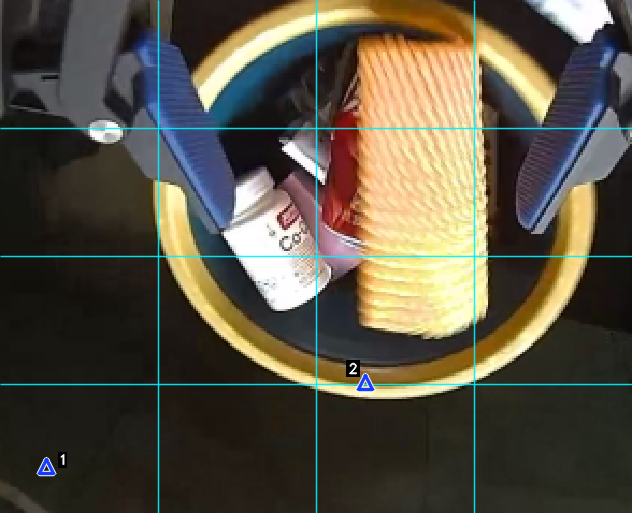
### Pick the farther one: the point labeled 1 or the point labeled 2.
The point labeled 1, by depth.

